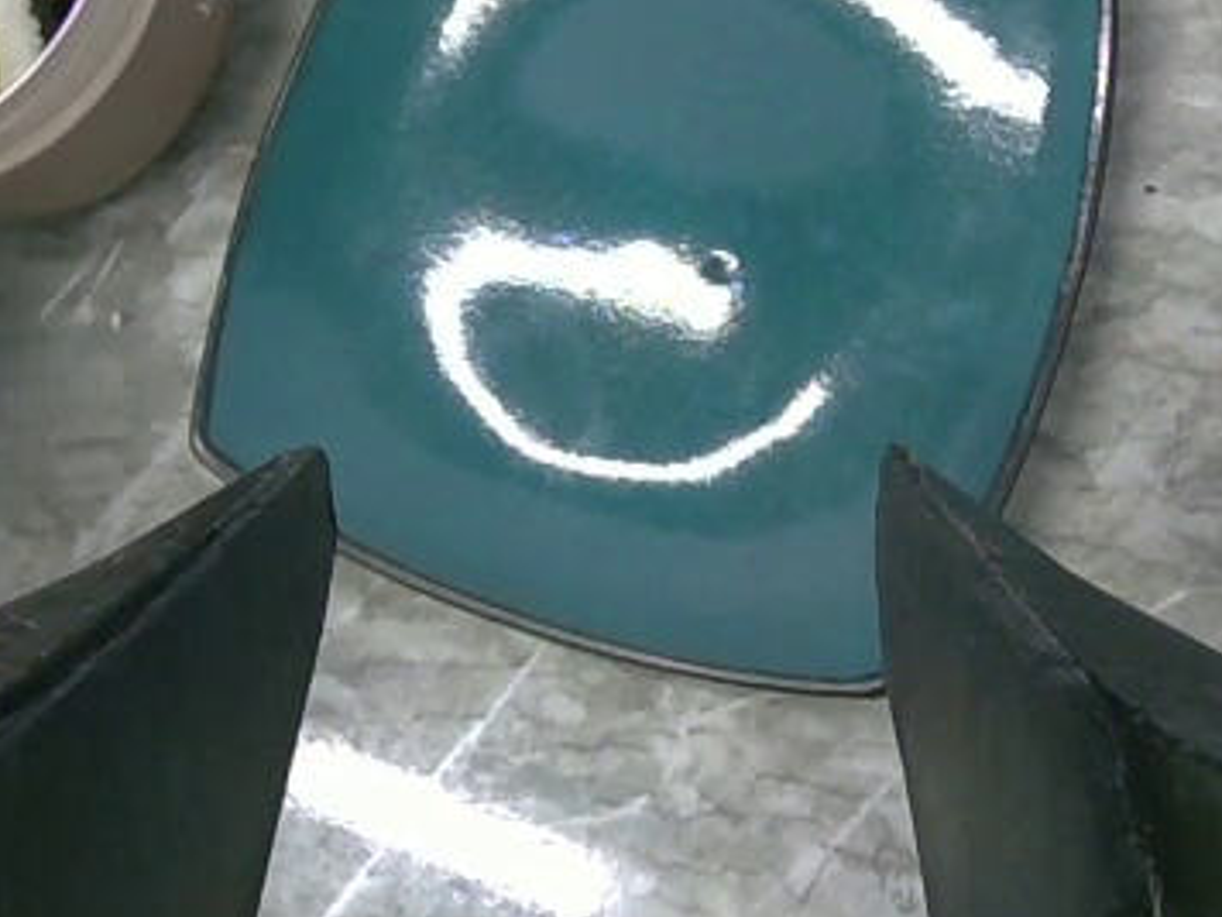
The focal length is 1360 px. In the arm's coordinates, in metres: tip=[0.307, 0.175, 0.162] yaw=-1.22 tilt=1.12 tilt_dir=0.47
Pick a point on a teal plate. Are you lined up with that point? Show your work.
Teal plate: pixel (674, 190)
Where the gripper would land if lowered vertically: (785, 552)
Offset right in the image ~ -0.023 m
Offset up in the image ~ 0.081 m
Image right, in the arm's axes = (cos(yaw), sin(yaw)) = (cos(-1.22), sin(-1.22)) = (0.344, -0.939)
Image up, in the arm's axes = (-sin(yaw), cos(yaw)) = (0.939, 0.344)
Move = offset right * image right + offset up * image up = -0.023 * (0.344, -0.939) + 0.081 * (0.939, 0.344) = (0.068, 0.049) m
Target = tip + move = (0.307, 0.175) + (0.068, 0.049) = (0.375, 0.224) m
Distance to move = sqrt(0.068**2 + 0.049**2) = 0.084 m
Lined up (within 0.02 m)? 0.084 >= 0.02, so no
